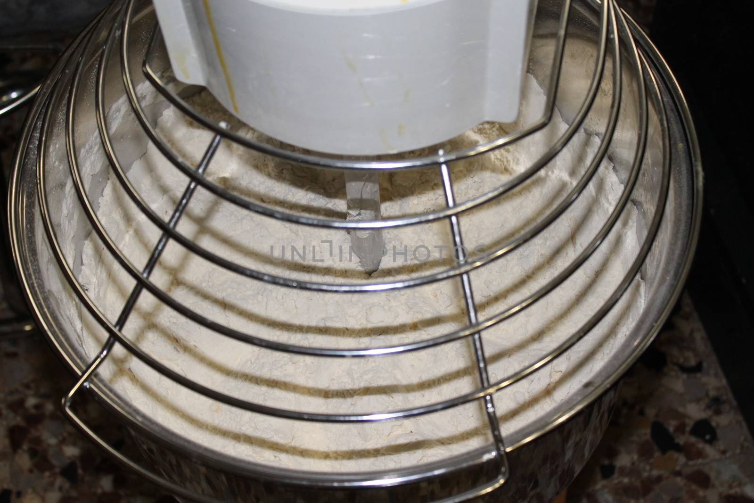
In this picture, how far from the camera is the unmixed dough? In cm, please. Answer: I'd say 77.2 centimetres.
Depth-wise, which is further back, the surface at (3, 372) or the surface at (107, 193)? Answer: The surface at (3, 372).
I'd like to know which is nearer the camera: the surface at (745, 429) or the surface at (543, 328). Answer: The surface at (543, 328) sits closer.
